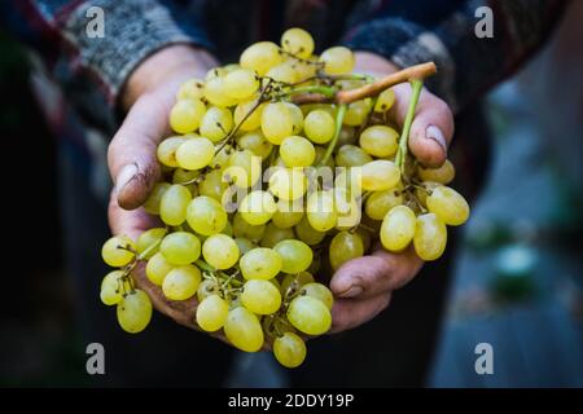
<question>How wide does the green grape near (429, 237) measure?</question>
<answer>1.7 centimeters</answer>
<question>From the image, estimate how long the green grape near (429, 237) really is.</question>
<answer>It measures roughly 2.4 centimeters.</answer>
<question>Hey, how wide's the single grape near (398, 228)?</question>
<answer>1.7 centimeters, roughly.</answer>
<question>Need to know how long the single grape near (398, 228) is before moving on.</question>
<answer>2.4 centimeters, roughly.</answer>
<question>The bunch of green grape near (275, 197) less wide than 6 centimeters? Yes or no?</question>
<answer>no</answer>
